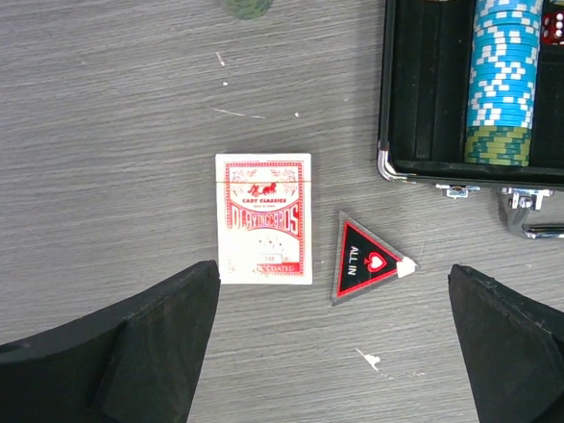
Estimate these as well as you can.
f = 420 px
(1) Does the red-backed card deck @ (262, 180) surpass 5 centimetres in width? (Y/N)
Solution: Y.
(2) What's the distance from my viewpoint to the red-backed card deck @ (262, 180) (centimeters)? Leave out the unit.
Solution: 28.4
